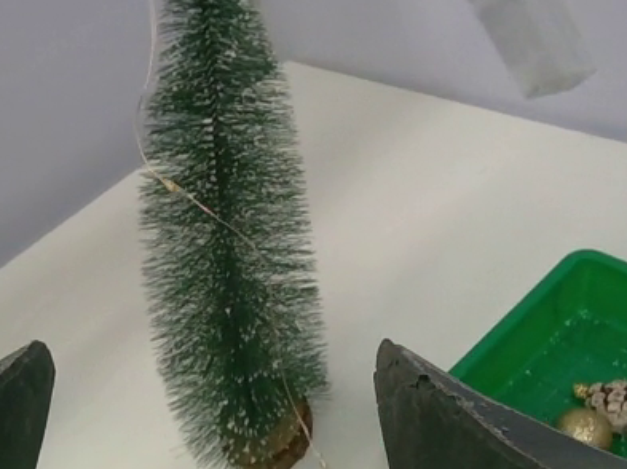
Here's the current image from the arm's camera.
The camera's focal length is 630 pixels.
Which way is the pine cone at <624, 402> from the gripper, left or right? right
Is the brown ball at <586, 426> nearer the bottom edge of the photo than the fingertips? yes
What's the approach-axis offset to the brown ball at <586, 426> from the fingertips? 4.5 inches
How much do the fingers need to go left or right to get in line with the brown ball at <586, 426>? right: 9.9 inches
